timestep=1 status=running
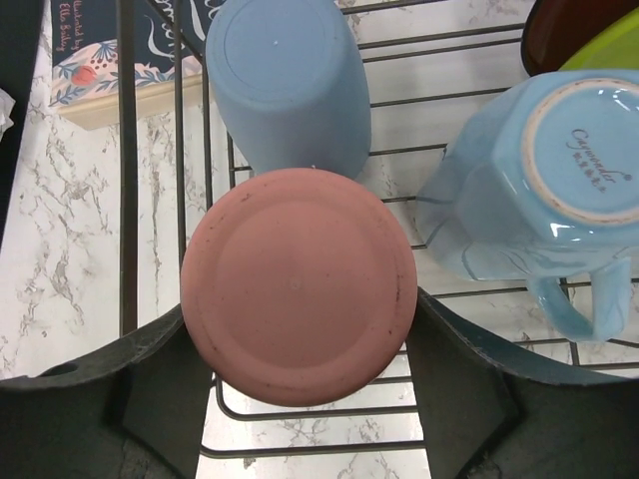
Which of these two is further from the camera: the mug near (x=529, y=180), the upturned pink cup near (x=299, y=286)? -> the mug
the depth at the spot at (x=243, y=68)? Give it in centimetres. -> 14.0 cm
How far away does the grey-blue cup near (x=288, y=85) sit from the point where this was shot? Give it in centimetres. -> 13.8 cm
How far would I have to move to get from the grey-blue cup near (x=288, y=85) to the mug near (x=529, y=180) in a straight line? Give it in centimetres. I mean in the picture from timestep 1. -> 8.7 cm
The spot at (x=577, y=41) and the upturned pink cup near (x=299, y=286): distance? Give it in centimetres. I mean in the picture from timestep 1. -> 18.2 cm
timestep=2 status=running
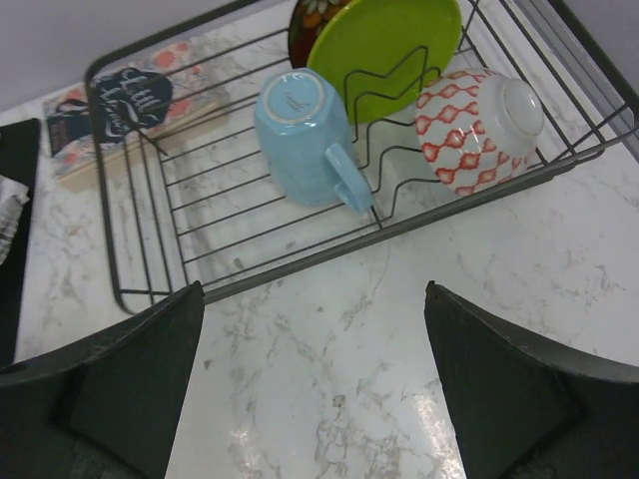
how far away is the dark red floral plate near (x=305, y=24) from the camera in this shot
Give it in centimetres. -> 34.6 cm
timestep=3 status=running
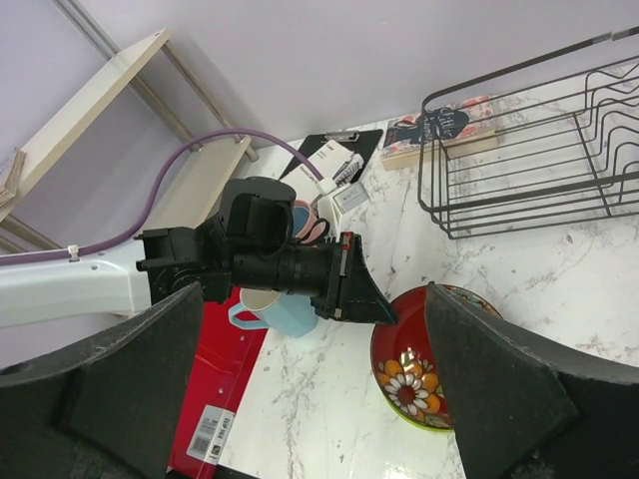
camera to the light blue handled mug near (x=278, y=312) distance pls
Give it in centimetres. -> 53.1 cm
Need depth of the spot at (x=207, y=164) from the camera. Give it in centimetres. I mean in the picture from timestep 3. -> 97.7 cm
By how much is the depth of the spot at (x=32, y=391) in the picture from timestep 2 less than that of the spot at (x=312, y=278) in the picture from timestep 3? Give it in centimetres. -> 35.3 cm
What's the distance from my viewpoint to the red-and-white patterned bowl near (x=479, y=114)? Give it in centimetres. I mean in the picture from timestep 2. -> 29.2 cm
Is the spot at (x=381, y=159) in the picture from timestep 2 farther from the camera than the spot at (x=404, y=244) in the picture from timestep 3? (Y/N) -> N
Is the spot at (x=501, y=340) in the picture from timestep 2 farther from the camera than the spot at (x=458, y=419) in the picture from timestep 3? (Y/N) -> N
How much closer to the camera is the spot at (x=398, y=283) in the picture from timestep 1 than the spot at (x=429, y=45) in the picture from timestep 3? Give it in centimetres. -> 58.8 cm
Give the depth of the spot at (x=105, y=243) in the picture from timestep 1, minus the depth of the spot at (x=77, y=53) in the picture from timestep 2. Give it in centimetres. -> -19.8 cm
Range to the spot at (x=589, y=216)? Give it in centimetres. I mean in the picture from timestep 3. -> 50.2 cm
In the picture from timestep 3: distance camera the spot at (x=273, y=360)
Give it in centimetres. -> 59.9 cm
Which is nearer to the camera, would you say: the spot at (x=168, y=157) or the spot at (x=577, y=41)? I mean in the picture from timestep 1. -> the spot at (x=577, y=41)
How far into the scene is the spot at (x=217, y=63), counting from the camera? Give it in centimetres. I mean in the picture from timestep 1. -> 14.1 cm
